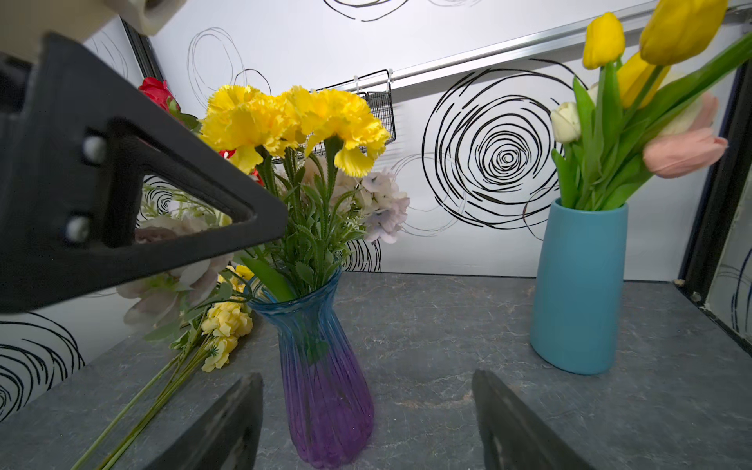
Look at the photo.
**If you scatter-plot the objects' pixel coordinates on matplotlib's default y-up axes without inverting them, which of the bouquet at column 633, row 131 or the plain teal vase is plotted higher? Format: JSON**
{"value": "the plain teal vase"}

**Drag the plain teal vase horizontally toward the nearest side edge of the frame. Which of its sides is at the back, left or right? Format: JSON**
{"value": "left"}

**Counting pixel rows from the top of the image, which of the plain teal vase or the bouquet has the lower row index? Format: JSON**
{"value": "the bouquet"}

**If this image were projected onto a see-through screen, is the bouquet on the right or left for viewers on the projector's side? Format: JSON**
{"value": "right"}

